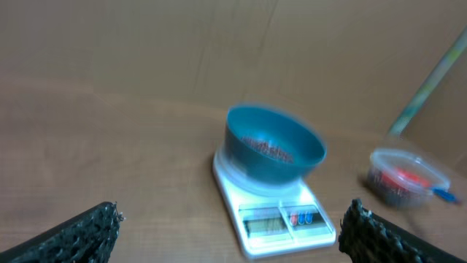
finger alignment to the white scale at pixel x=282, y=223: 7 centimetres right, 19 centimetres down.
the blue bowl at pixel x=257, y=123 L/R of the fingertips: Right.
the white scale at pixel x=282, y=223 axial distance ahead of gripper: 17 centimetres.
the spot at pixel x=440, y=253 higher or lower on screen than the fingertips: Lower.
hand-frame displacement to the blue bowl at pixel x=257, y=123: 4 centimetres right, 11 centimetres down, 35 centimetres forward.
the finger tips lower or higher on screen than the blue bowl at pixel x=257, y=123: Lower.
